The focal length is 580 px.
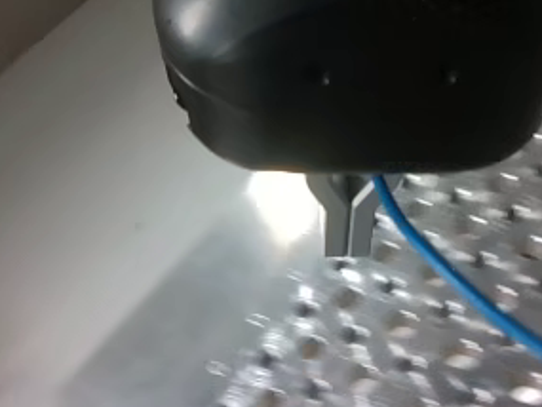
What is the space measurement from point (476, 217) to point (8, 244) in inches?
8.26

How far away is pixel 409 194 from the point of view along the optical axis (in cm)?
20.3

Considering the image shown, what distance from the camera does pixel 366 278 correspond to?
18.7 cm

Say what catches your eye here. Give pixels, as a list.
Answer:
- blue cable (480, 309)

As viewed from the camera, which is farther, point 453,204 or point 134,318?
point 134,318

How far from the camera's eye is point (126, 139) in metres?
0.297

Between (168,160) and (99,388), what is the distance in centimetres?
11.1

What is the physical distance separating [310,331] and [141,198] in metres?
0.114

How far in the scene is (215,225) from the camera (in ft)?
0.756

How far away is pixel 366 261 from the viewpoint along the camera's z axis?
19.1 cm

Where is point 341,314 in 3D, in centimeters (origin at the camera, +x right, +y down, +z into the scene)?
(2.2, 3.5, 18.2)

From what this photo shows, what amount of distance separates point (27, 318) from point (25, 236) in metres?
0.051

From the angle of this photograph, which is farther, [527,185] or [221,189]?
[221,189]

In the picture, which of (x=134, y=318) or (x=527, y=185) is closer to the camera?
(x=527, y=185)

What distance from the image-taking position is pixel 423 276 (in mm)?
179

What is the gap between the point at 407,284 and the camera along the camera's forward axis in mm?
180

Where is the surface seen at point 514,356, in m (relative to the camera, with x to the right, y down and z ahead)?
(0.066, 0.042, 0.153)

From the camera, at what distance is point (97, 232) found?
0.841 ft
